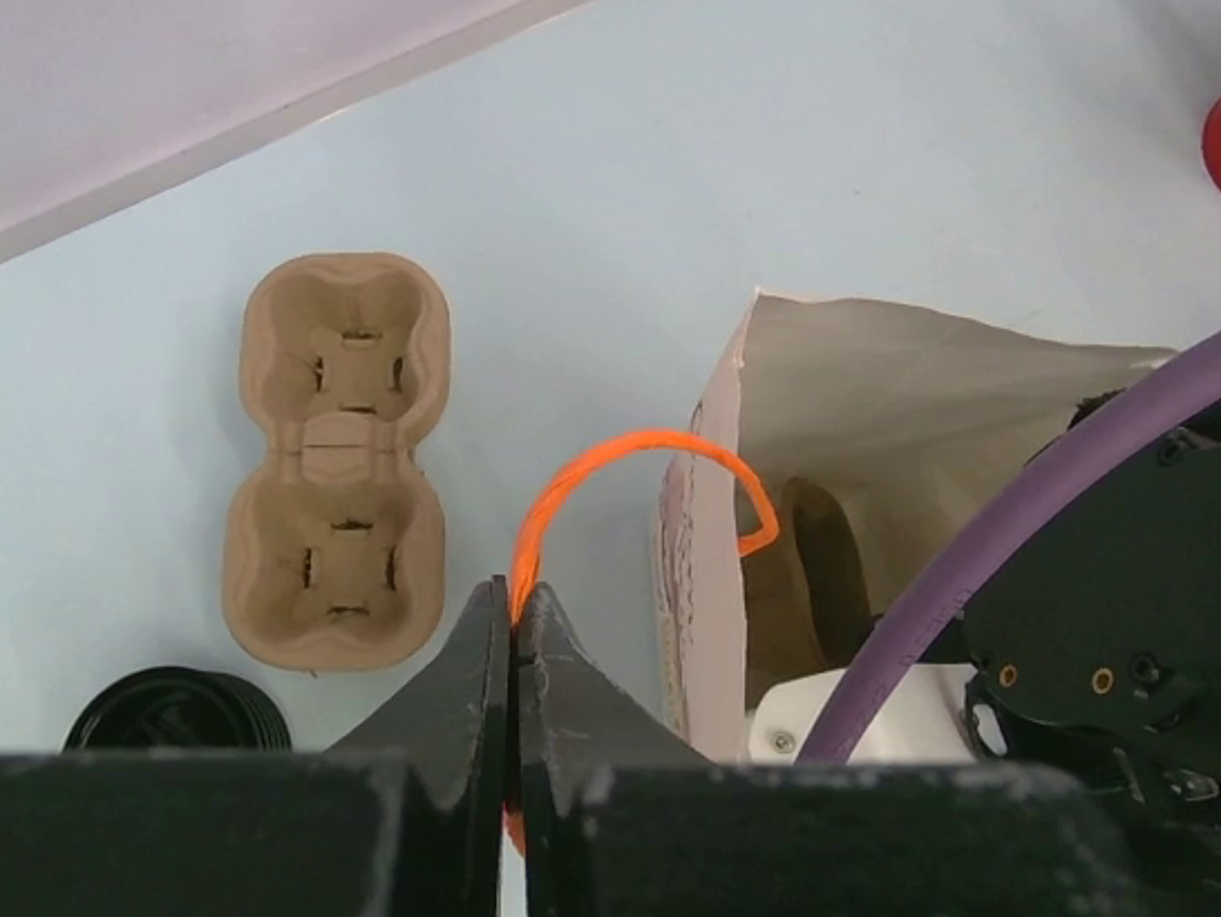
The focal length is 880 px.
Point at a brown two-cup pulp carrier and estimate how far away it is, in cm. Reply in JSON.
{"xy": [334, 542], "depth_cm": 46.3}
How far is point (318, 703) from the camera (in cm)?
46.4
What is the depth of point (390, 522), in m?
0.456
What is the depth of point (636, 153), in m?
0.533
